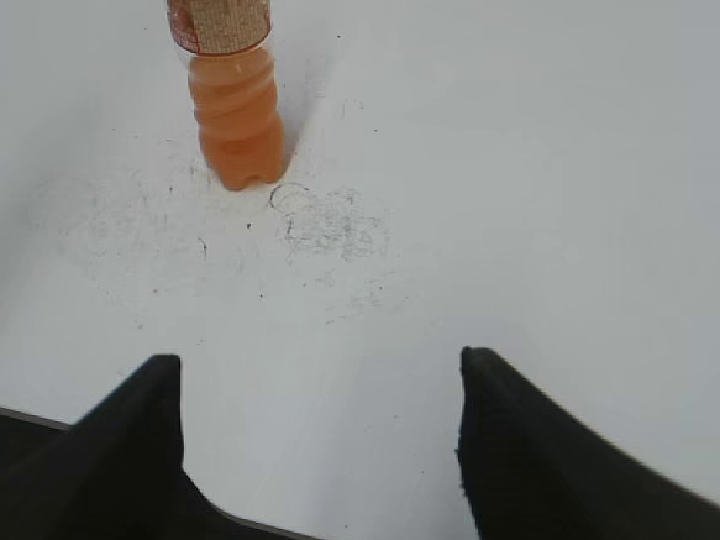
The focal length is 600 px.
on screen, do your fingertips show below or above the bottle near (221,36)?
below
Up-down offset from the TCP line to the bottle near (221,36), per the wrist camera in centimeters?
up: 5 cm
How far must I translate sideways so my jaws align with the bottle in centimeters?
left: 5 cm
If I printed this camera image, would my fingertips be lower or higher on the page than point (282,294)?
lower
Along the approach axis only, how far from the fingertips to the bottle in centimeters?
25 cm
